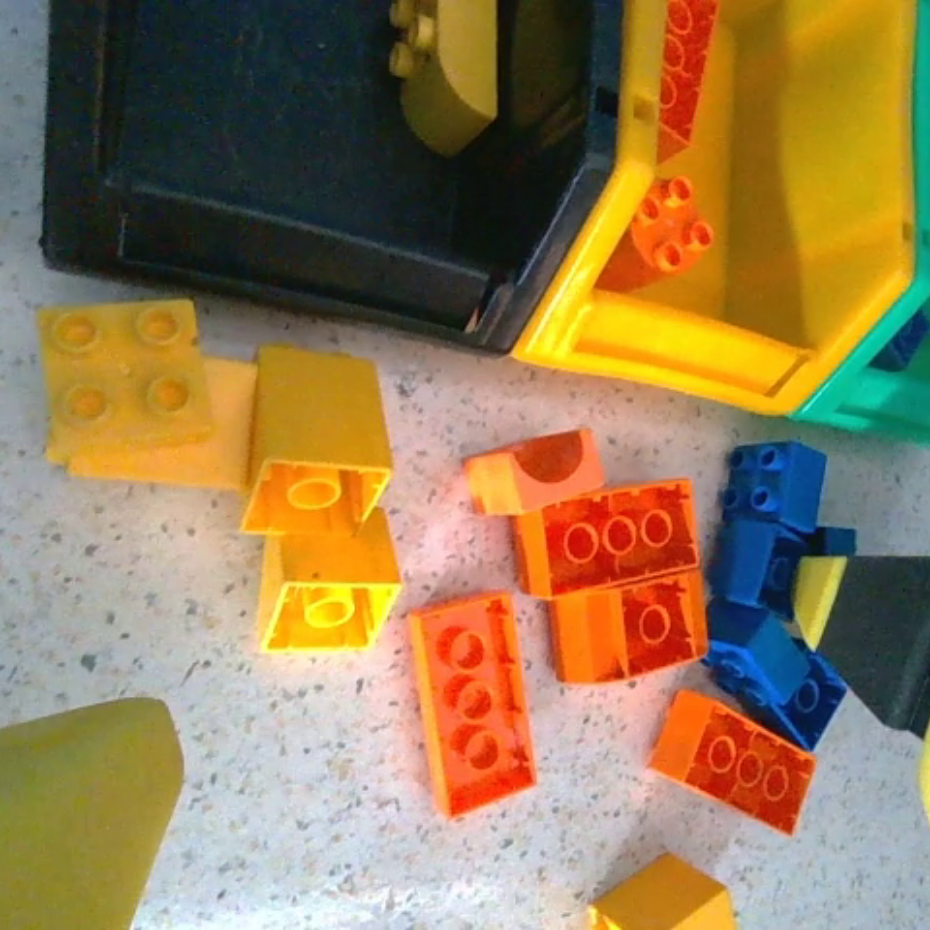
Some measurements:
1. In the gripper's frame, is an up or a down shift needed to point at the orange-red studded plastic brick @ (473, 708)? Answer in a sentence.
In the tool frame, pointing straight at the orange-red studded plastic brick @ (473, 708) requires the gripper to move down.
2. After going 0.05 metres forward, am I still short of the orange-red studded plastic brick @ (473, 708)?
yes
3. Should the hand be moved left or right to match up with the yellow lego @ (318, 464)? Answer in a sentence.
The yellow lego @ (318, 464) is positioned to the gripper's left.
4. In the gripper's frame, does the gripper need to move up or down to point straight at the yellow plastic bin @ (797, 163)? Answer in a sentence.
In gripper coordinates, the vertical direction toward the yellow plastic bin @ (797, 163) is up.
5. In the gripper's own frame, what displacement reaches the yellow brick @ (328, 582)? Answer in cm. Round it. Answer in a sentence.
The TCP reaches the yellow brick @ (328, 582) after a tool-frame translation of 6 centimetres to the left, 4 centimetres down and 9 centimetres forward.
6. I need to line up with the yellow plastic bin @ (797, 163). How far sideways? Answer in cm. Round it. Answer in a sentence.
The arm's lateral step to align the jaws with the yellow plastic bin @ (797, 163) is 9 centimetres to the right.
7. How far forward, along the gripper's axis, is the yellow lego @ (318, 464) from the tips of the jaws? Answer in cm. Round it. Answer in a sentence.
Looking down the gripper's axis, the fingertips are behind the yellow lego @ (318, 464) by 9 centimetres.
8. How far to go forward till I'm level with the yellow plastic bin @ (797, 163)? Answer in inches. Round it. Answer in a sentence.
Counting only the direction the gripper points, the yellow plastic bin @ (797, 163) is ahead of the jaw tips by 9 inches.
